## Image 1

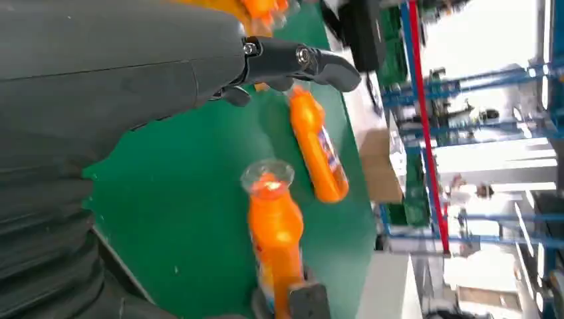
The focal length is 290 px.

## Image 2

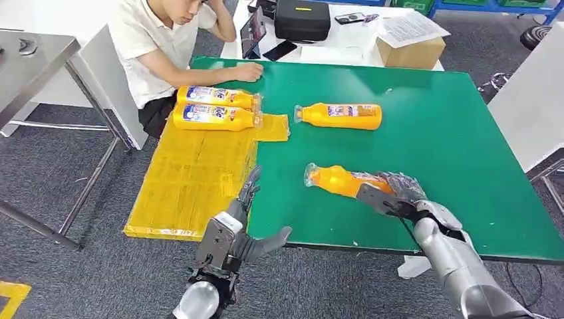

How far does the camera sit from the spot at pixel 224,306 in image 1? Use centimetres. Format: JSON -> {"answer_cm": 38.0}
